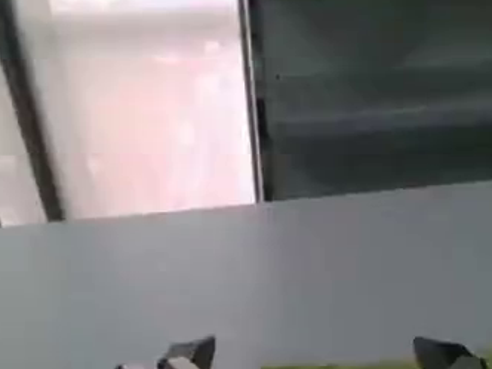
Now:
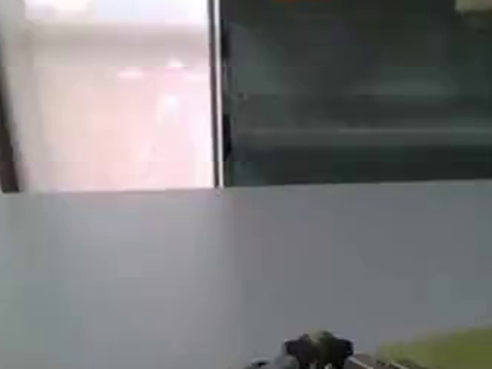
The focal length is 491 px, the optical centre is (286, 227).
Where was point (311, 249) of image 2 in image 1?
[381, 296]
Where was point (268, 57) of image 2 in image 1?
[305, 31]
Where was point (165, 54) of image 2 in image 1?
[194, 37]
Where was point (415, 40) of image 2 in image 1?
out of view
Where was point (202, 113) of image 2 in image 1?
[237, 98]
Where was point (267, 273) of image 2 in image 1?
[324, 341]
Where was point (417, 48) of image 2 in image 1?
[473, 7]
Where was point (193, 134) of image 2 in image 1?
[229, 121]
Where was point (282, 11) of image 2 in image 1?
out of view
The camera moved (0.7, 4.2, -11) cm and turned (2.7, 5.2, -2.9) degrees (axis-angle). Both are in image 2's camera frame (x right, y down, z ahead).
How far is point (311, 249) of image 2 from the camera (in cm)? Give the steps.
Same point in image 1: (381, 296)
Lens distortion: small
With the camera's turn undone = (381, 296) rotated by (-2.7, -5.2, 2.9) degrees = (332, 322)
Shift in y = 322 - 249 = 73 px
Pixels from centre = 322 - 227 = 95 px
Depth = (focal length * move down - pixels from centre * move ahead) / shift = (491 * 4.2 - 95 * (-11)) / 73 = (2062.2 - (-1045)) / 73 = 3107.2 / 73 = 42.6 cm
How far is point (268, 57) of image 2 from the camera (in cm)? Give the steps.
Same point in image 1: (305, 31)
Lens distortion: small
With the camera's turn undone = (305, 31) rotated by (-2.7, -5.2, 2.9) degrees = (270, 57)
Shift in x = 270 - 268 = 2 px, too small to triangulate
Depth: about 138.4 cm
